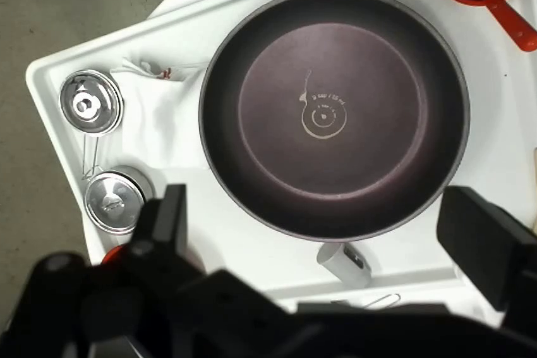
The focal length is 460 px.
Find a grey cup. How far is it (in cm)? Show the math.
Location: (344, 264)
Edges: (336, 277), (357, 251)
Apparent span = sqrt((357 - 336)**2 + (277 - 251)**2) = 33 px
Real span ~ 4.8 cm
Depth = focal length * real span / apparent span = 460 * 4.8 / 33 = 66.9 cm
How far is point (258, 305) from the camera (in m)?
0.09
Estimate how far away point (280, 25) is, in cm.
56.4
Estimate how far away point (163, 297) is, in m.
0.10
